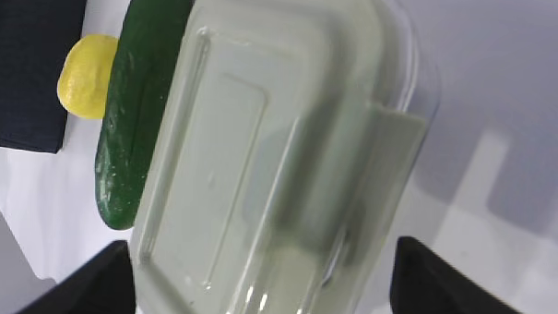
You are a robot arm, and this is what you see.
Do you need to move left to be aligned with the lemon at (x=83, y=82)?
Yes
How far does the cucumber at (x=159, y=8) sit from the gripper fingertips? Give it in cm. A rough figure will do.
Around 19 cm to the cucumber at (x=159, y=8).
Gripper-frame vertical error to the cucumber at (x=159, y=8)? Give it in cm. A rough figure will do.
It's 5 cm up in the gripper's frame.
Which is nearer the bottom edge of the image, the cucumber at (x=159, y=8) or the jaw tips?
The jaw tips are nearer the bottom of the image than the cucumber at (x=159, y=8).
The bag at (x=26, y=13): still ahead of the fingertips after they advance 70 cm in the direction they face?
No
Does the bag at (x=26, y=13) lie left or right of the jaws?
For the bag at (x=26, y=13), it's left.
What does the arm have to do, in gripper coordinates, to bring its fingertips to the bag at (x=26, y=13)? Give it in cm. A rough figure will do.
Go 19 cm left, 4 cm up and 31 cm forward.
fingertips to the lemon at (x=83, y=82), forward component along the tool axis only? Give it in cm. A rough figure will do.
Approximately 23 cm.
